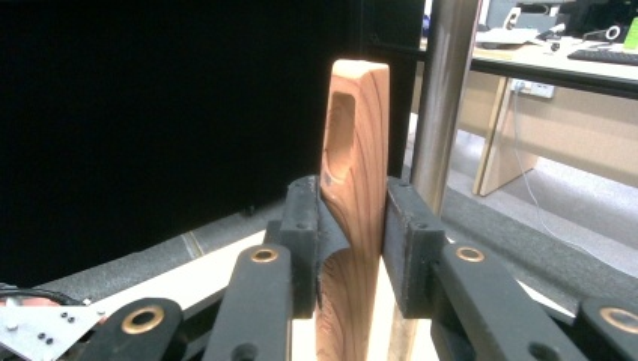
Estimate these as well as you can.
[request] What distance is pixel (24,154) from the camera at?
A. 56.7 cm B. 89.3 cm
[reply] B
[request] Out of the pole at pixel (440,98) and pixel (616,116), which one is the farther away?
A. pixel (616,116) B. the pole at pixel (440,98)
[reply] A
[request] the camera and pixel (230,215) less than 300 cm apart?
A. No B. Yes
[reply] B
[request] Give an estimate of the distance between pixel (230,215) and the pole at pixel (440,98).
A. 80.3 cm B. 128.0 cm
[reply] B
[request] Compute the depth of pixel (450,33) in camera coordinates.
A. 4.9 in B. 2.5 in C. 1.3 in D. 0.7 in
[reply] A
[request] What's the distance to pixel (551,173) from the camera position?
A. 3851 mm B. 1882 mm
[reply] B
